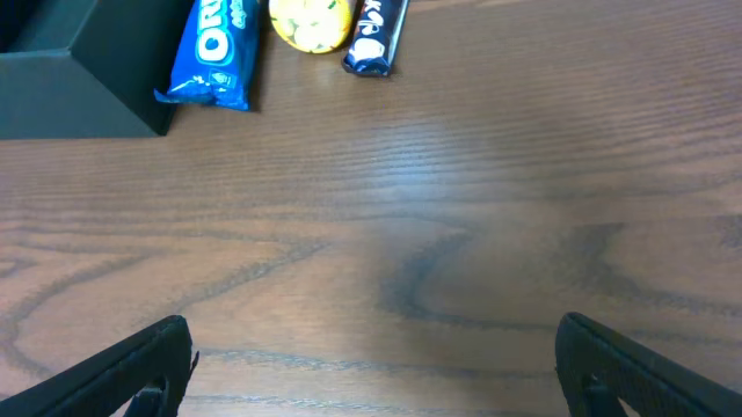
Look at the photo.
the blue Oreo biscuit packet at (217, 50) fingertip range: 233 mm
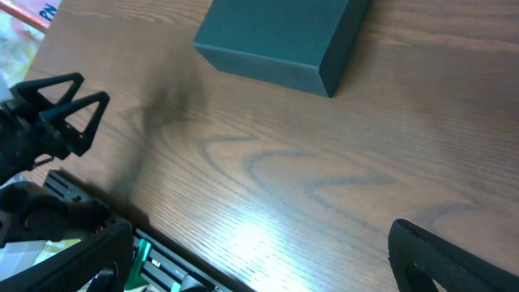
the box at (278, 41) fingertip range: 281 mm
